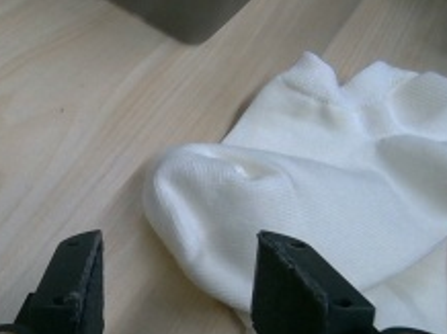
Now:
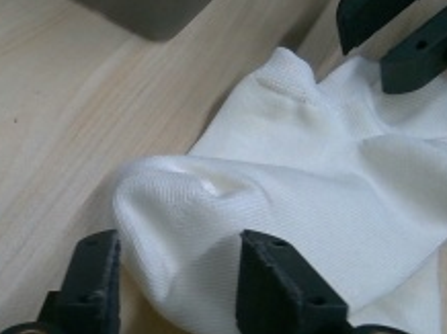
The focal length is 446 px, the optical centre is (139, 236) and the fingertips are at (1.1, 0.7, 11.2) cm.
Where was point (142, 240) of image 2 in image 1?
[180, 215]
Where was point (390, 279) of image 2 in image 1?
[401, 261]
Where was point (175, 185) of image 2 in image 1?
[211, 168]
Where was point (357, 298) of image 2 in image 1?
[371, 275]
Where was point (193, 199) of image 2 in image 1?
[227, 180]
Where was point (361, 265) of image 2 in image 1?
[375, 247]
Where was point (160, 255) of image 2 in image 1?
[194, 229]
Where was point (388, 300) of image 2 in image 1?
[399, 282]
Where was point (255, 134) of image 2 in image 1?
[280, 131]
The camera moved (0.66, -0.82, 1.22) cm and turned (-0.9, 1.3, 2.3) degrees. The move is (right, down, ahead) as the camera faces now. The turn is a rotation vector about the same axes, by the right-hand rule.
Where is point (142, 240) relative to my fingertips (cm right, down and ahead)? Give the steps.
Same point in image 1: (180, 215)
Lens distortion: small
With the camera's turn undone = (180, 215) rotated by (0.9, -1.3, -2.3) degrees = (169, 207)
Shift in y = 207 − 240 = -33 px
Pixels from centre = 207 − 236 = -29 px
Depth = (focal length × move down − pixels from centre × move ahead) / shift = (446 × (-0.82) − (-29) × 1.22) / (-33) = (-365.72 − (-35.38)) / (-33) = -330.34 / (-33) = 10.0 cm
Right of the camera = (x − centre x) × depth / focal length = (142 − 139) × 10.0 / 446 = 0.1 cm
Down from the camera = (y − centre y) × depth / focal length = (240 − 236) × 10.0 / 446 = 0.1 cm
From the fingertips = (right, down, depth) − fingertips = (0.1, 0.1, 10.0) − (1.1, 0.7, 11.2) = (-1.0, -0.6, -1.2) cm
Is that point where the fingertips would close? yes
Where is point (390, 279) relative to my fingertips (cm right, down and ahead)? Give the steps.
Same point in image 1: (401, 261)
Lens distortion: small
With the camera's turn undone = (401, 261) rotated by (0.9, -1.3, -2.3) degrees = (388, 244)
Shift in y = 244 − 279 = -35 px
Pixels from centre = 244 − 236 = 8 px
Depth = (focal length × move down − pixels from centre × move ahead) / shift = (446 × (-0.82) − 8 × 1.22) / (-35) = (-365.72 − 9.76) / (-35) = -375.48 / (-35) = 10.7 cm
Right of the camera = (x − centre x) × depth / focal length = (390 − 139) × 10.7 / 446 = 6.0 cm
Down from the camera = (y − centre y) × depth / focal length = (279 − 236) × 10.7 / 446 = 1.0 cm
From the fingertips = (right, down, depth) − fingertips = (6.0, 1.0, 10.7) − (1.1, 0.7, 11.2) = (4.9, 0.3, -0.5) cm
Is that point where the fingertips would close? no
